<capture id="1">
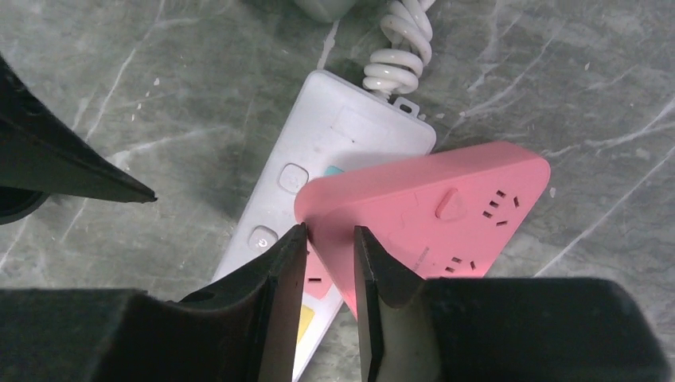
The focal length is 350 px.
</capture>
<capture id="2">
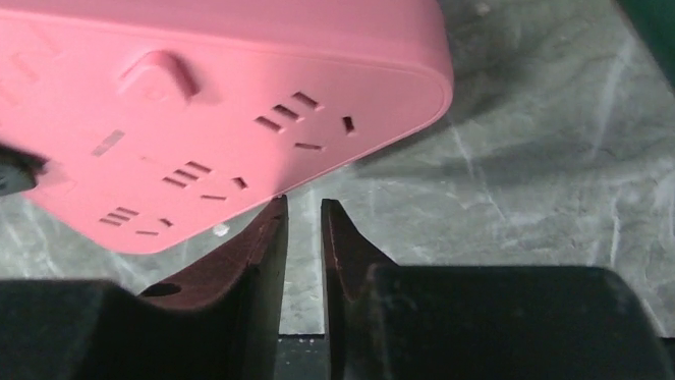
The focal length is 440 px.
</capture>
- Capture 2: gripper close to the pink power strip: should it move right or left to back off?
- Right
